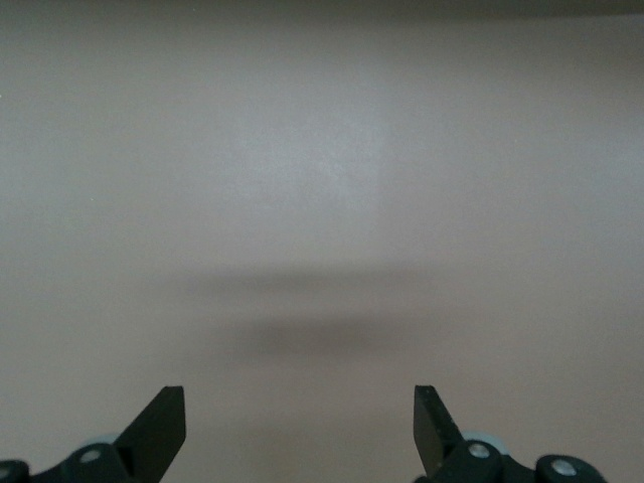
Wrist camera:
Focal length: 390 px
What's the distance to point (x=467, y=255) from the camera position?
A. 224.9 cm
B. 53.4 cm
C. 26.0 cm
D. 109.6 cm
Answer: B
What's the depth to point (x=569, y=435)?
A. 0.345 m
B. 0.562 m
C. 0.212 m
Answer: B
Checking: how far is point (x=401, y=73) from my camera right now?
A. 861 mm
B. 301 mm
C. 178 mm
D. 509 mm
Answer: D
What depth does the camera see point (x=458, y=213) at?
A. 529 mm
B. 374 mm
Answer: A
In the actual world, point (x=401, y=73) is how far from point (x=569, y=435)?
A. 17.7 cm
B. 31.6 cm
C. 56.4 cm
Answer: C
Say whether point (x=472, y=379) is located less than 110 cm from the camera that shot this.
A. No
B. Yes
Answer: B
